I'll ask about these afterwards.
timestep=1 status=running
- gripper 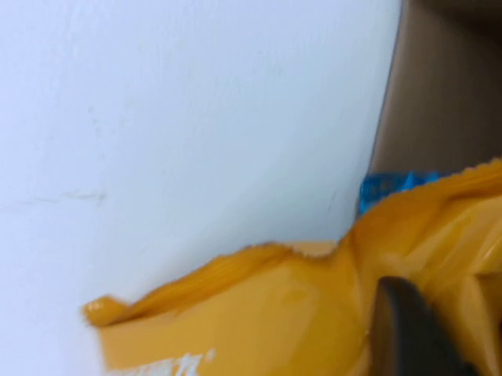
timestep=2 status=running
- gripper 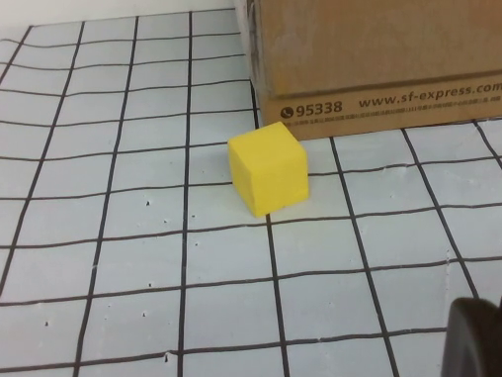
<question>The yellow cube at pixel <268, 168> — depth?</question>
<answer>Approximately 33.3 cm.</answer>
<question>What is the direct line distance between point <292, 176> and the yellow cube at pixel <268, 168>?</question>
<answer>Approximately 1.8 cm.</answer>
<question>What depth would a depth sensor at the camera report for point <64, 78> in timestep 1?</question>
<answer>Approximately 16.9 cm.</answer>
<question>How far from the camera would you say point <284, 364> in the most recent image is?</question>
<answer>Approximately 27.9 cm.</answer>
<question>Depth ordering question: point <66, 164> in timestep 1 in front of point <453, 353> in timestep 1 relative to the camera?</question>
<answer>No.</answer>
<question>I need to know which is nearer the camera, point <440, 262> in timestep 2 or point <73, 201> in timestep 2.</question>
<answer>Point <440, 262> in timestep 2.</answer>
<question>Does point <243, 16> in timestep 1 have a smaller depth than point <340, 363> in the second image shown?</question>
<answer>Yes.</answer>
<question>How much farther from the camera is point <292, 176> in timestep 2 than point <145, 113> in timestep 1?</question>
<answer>16.4 cm.</answer>
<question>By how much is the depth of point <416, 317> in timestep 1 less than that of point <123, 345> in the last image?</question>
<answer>20.4 cm.</answer>
